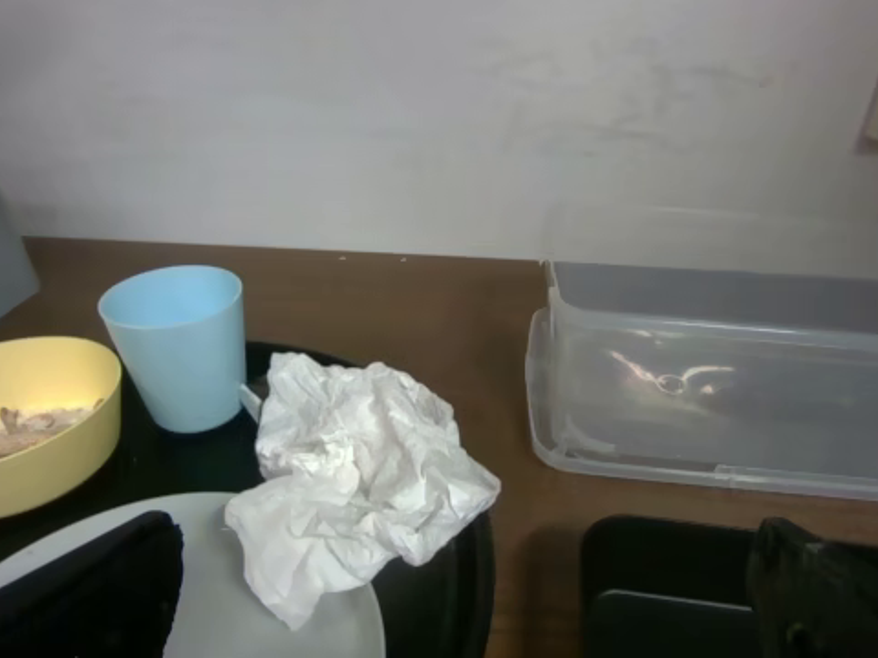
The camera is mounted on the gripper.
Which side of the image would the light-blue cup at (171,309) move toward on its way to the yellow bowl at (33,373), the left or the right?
Left.

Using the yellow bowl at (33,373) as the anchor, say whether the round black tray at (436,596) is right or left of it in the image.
Right.

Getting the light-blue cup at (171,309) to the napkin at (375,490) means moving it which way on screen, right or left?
Right.

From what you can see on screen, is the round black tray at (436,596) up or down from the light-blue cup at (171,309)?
Down.

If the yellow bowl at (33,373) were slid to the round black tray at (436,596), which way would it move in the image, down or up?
Down.

